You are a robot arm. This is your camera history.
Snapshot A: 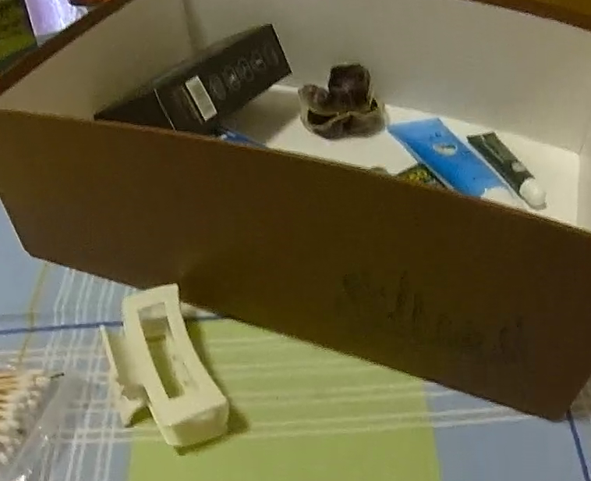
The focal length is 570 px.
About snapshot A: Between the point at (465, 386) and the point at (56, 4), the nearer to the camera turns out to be the point at (465, 386).
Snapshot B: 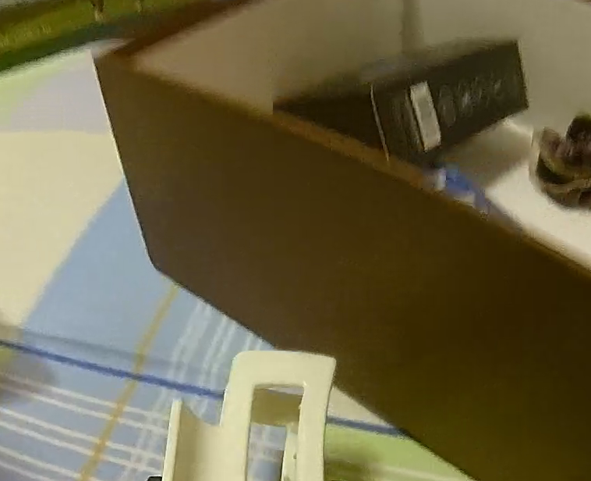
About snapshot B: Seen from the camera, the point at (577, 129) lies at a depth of 12.9 inches.
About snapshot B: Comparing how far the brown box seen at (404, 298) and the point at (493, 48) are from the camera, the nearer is the brown box seen at (404, 298).
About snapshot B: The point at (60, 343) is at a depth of 10.2 inches.
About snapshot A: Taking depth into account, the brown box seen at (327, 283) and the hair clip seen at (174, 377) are 3.4 inches apart.
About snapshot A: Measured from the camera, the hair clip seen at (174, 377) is 10.7 inches away.
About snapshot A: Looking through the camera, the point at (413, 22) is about 16.1 inches away.
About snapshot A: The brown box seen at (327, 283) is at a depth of 10.5 inches.
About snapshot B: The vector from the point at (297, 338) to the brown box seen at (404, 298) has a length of 2.9 inches.
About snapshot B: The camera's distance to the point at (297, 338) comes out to 9.2 inches.
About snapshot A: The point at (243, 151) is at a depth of 9.0 inches.
